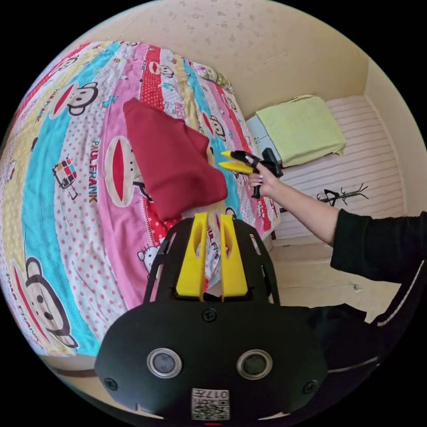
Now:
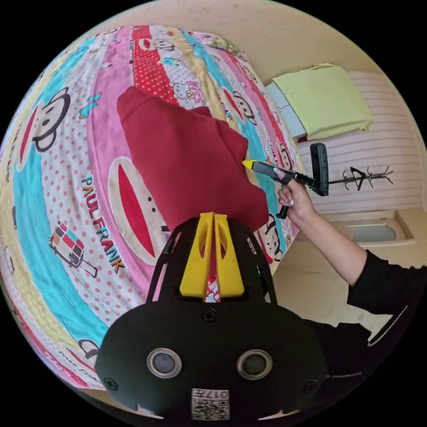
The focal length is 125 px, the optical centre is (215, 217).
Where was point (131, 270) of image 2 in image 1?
[100, 204]
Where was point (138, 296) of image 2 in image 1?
[97, 227]
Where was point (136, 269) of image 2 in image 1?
[104, 204]
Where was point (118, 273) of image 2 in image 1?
[91, 203]
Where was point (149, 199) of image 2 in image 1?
[131, 162]
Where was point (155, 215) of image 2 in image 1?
[131, 173]
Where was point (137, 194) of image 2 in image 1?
[124, 158]
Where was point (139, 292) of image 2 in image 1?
[99, 225]
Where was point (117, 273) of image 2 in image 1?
[90, 202]
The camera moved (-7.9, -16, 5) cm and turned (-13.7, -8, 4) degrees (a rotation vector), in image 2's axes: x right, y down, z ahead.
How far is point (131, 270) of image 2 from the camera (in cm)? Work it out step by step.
Same point in image 1: (100, 204)
Lens distortion: too large to triangulate
Estimated depth ≈ 18.4 cm
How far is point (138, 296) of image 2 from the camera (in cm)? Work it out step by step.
Same point in image 1: (97, 227)
Lens distortion: too large to triangulate
Estimated depth ≈ 18.2 cm
